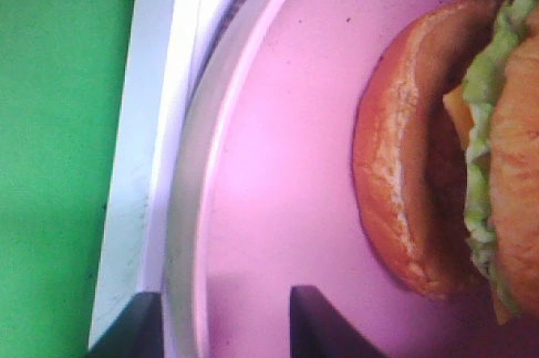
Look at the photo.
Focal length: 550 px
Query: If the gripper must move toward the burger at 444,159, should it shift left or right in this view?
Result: right
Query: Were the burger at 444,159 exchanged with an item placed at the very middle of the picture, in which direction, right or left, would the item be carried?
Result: right
